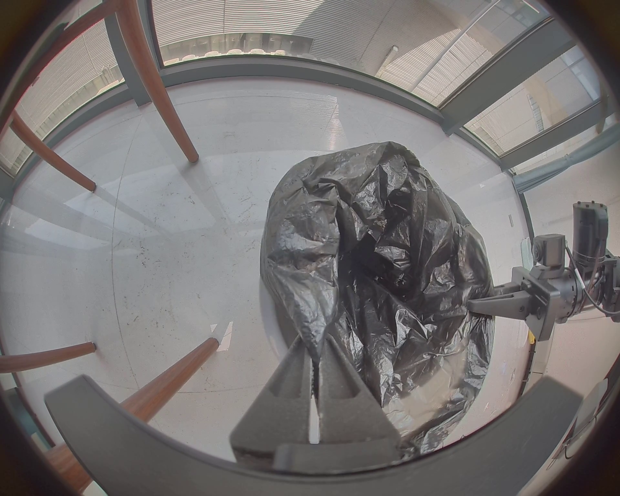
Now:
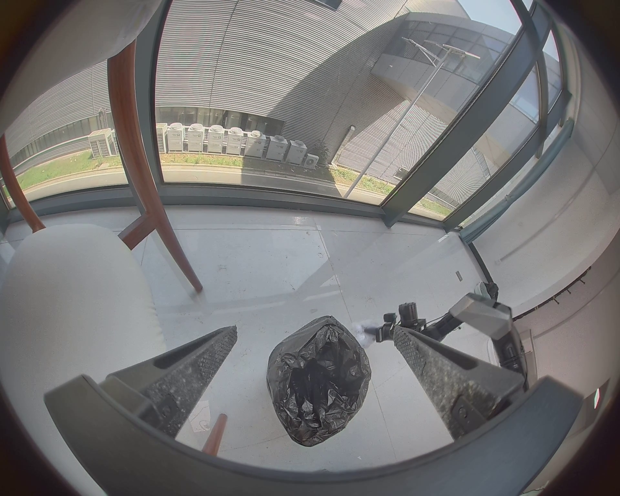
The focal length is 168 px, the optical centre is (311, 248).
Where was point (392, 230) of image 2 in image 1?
[451, 140]
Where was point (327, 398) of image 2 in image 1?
[394, 329]
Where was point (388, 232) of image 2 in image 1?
[447, 140]
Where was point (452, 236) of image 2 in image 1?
[506, 179]
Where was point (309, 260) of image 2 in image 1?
[352, 137]
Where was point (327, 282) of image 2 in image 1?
hidden
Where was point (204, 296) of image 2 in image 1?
[200, 168]
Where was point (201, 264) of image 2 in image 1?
[201, 133]
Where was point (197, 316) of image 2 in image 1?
[188, 195]
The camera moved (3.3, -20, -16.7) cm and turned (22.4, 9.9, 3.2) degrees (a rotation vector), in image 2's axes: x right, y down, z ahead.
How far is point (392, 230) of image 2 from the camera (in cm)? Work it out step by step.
Same point in image 1: (451, 140)
Lens distortion: too large to triangulate
Estimated depth ≈ 119.4 cm
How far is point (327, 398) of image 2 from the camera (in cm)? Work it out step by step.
Same point in image 1: (394, 329)
Lens distortion: too large to triangulate
Estimated depth ≈ 29.1 cm
